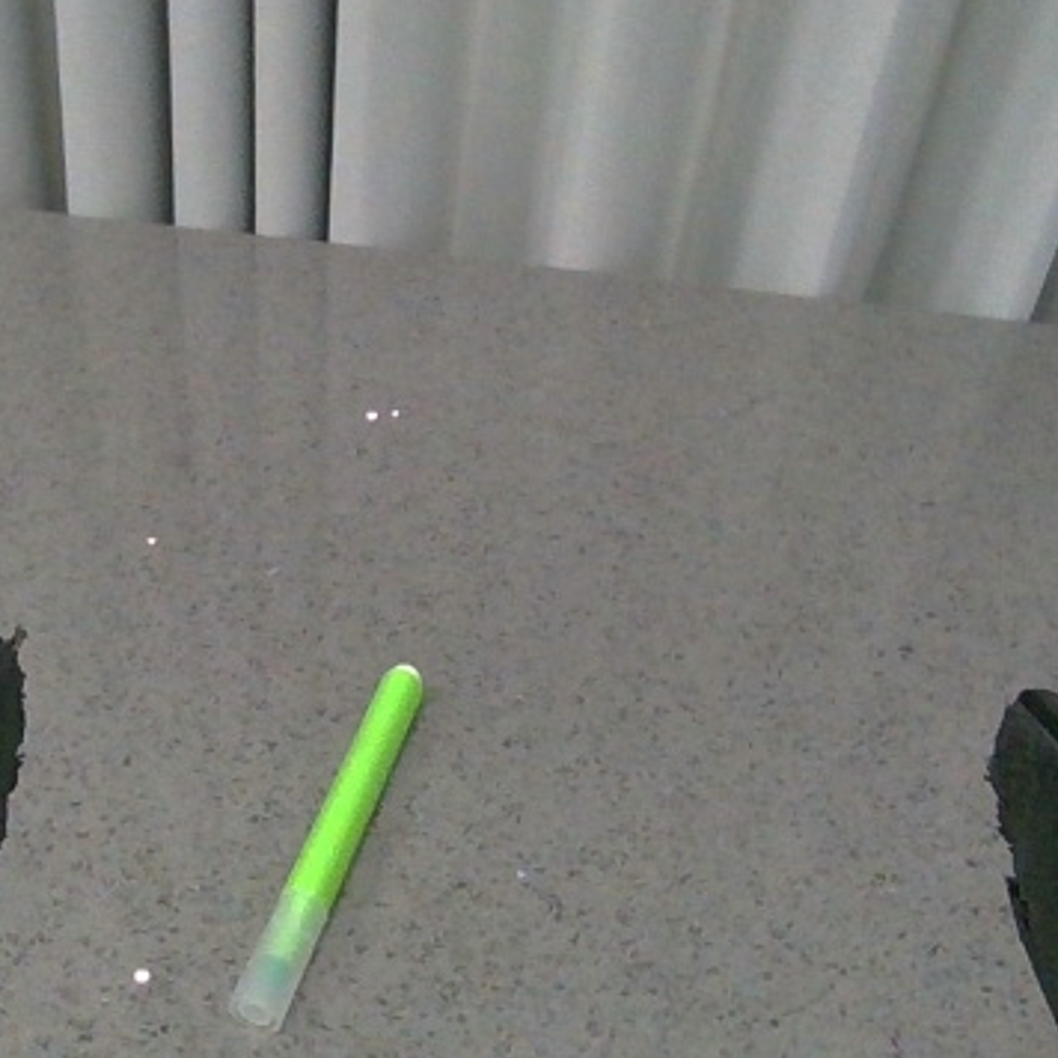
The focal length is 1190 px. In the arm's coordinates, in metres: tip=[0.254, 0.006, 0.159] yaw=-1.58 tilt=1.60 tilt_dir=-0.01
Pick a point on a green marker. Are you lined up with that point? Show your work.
Green marker: pixel (301, 910)
Where the gripper would land if lowered straight down: below the image
Error right in the image: about -0.029 m
Error up in the image: about 0.153 m
Image right, in the arm's axes = (cos(yaw), sin(yaw)) = (cos(-1.58), sin(-1.58)) = (-0.009, -1.000)
Image up, in the arm's axes = (-sin(yaw), cos(yaw)) = (1.000, -0.009)
Move = error right * image right + error up * image up = -0.029 * (-0.009, -1.000) + 0.153 * (1.000, -0.009) = (0.153, 0.028) m
Target = tip + move = (0.254, 0.006) + (0.153, 0.028) = (0.407, 0.034) m
Length of the move = sqrt(0.153^2 + 0.028^2) = 0.156 m
Lined up (within 0.02 m)? 0.156 >= 0.02, so no
